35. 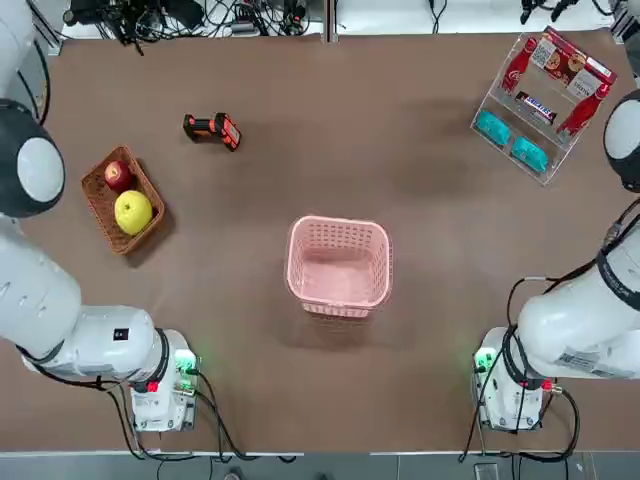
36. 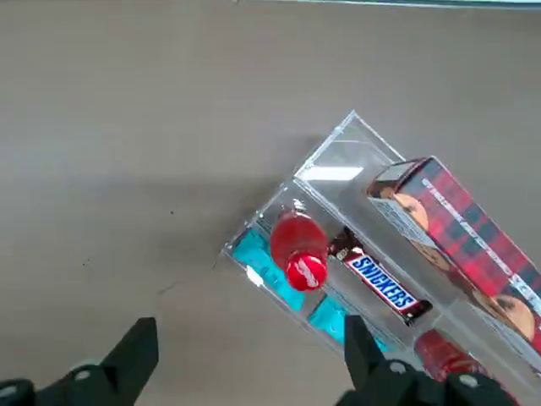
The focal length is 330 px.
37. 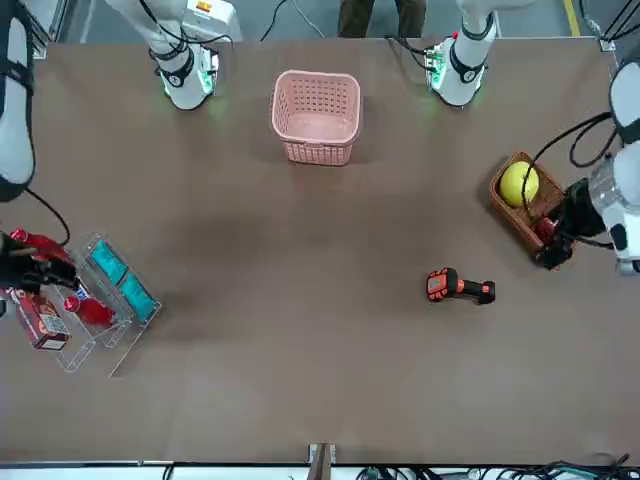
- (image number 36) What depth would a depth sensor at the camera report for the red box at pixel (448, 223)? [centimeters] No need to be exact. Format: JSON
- {"estimate_cm": 24}
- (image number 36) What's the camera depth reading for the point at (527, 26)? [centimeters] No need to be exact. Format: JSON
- {"estimate_cm": 44}
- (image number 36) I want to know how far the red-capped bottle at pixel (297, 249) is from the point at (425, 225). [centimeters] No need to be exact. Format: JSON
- {"estimate_cm": 10}
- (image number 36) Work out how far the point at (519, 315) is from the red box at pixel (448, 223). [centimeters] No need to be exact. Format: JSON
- {"estimate_cm": 9}
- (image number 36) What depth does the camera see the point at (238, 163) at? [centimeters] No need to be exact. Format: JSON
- {"estimate_cm": 46}
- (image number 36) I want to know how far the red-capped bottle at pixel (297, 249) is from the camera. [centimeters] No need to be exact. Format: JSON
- {"estimate_cm": 22}
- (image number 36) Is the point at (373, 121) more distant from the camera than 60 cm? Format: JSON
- {"estimate": false}
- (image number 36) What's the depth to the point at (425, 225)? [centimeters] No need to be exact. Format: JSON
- {"estimate_cm": 24}
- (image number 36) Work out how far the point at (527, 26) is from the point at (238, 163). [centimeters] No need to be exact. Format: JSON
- {"estimate_cm": 43}
